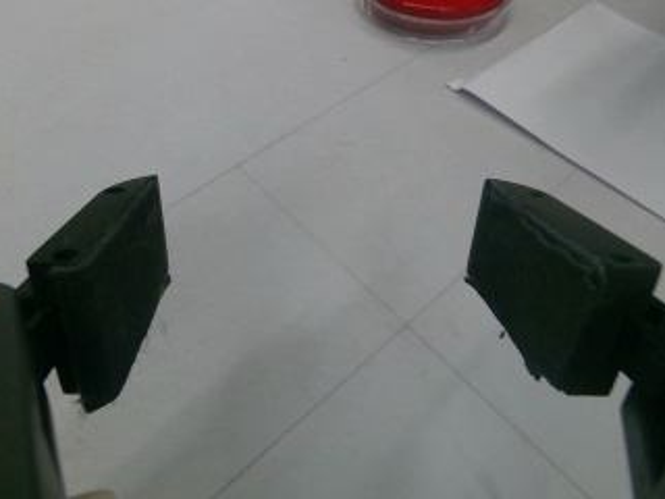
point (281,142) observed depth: 19cm.
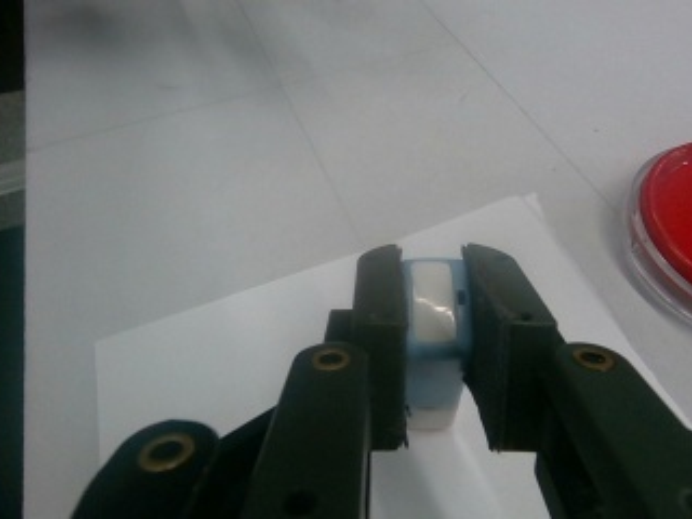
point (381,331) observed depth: 7cm.
